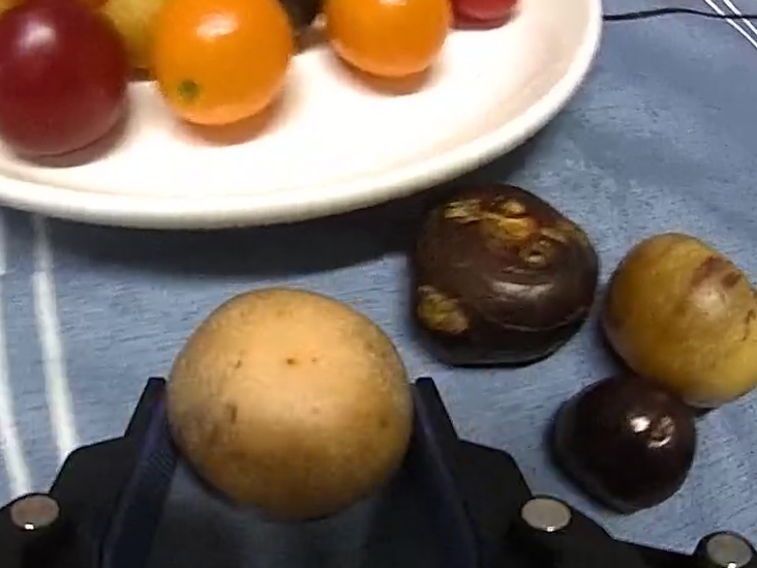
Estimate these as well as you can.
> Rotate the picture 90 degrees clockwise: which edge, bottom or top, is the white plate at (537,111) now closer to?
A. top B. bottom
B
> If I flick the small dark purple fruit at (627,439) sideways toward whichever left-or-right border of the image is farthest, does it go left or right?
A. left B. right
A
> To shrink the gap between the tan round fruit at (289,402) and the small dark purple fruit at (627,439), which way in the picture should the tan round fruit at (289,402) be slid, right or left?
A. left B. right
B
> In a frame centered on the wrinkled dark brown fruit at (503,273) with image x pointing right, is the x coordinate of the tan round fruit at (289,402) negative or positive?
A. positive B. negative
B
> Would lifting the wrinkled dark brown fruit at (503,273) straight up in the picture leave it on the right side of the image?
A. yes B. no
A
